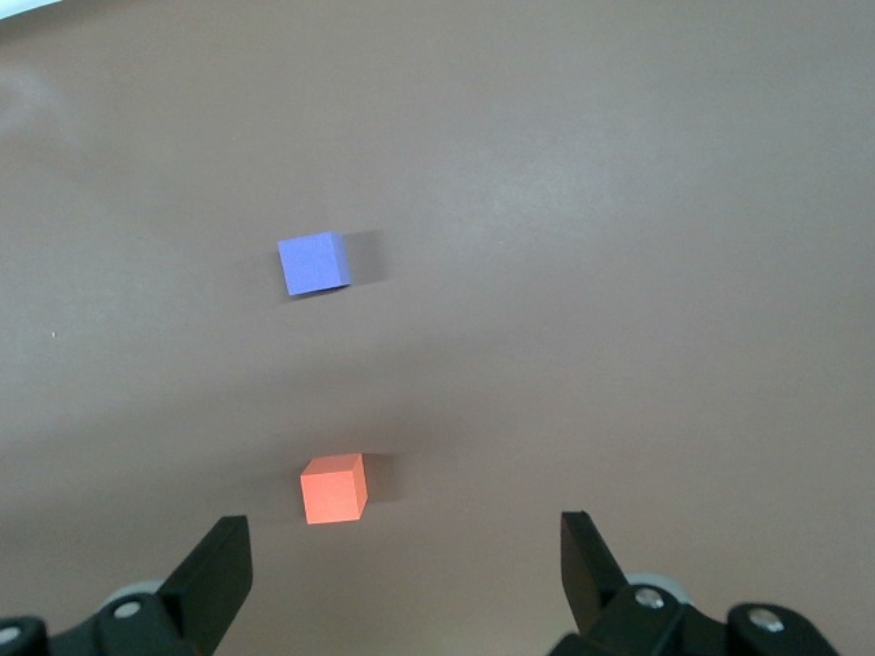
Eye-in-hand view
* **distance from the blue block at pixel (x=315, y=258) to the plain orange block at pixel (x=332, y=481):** 0.25 m
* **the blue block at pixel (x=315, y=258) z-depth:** 0.58 m
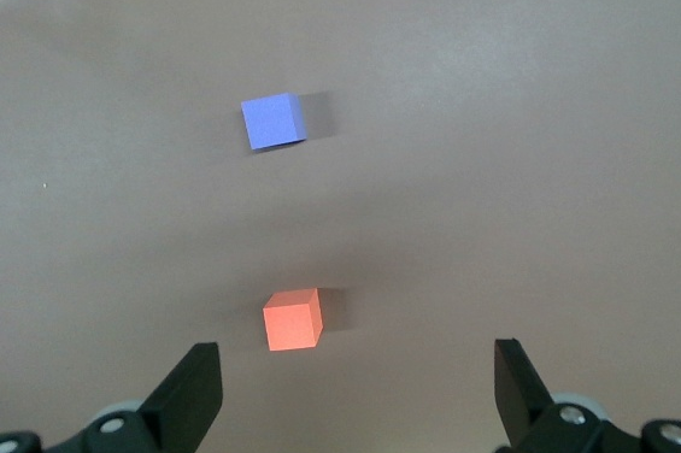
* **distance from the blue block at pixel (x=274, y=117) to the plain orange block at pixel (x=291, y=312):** 0.25 m
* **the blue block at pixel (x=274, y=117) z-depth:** 0.58 m
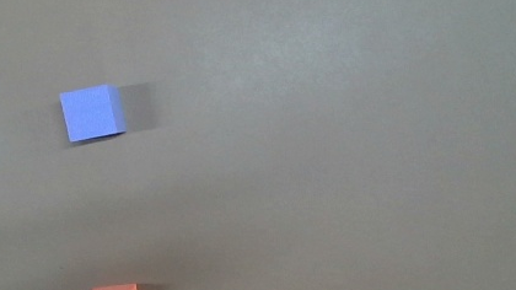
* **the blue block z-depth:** 0.58 m
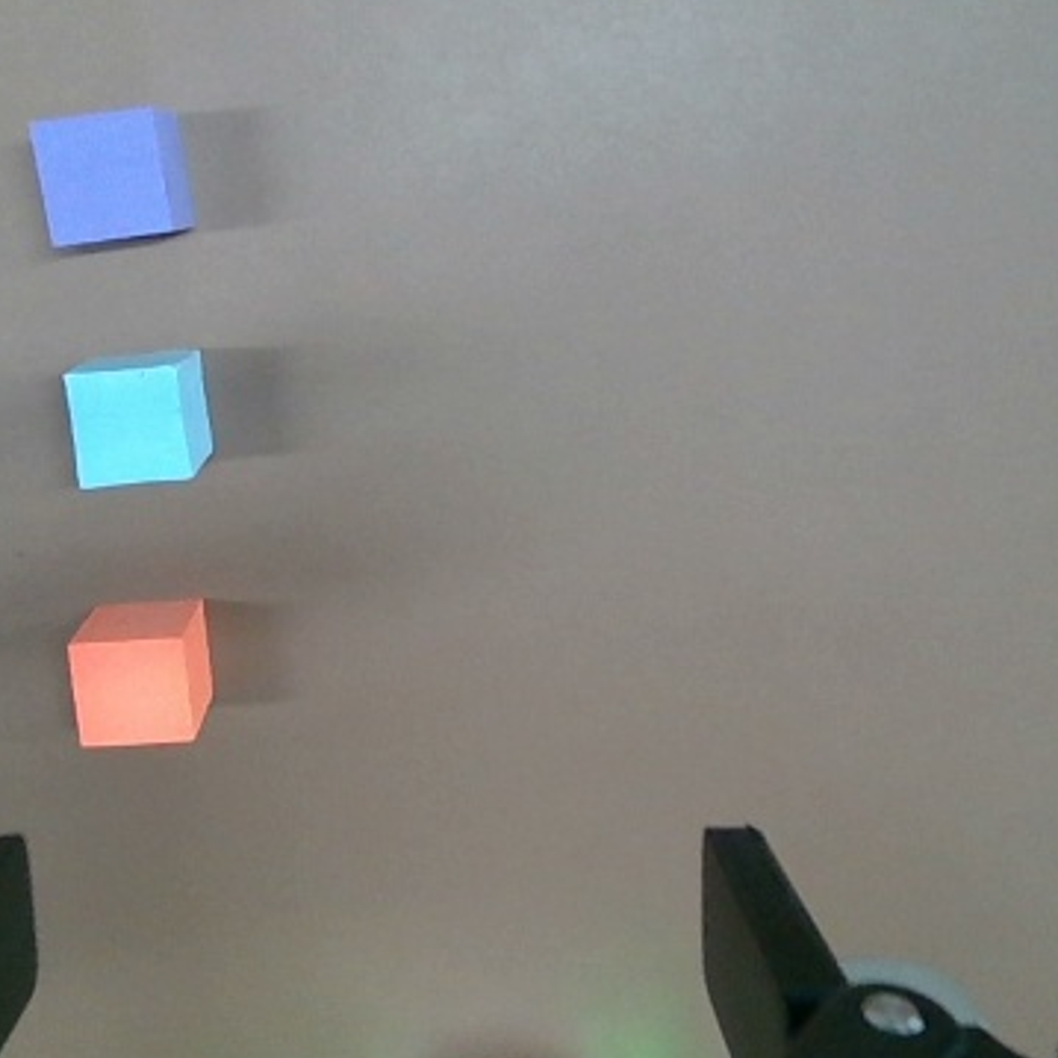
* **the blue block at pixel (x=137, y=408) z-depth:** 0.57 m
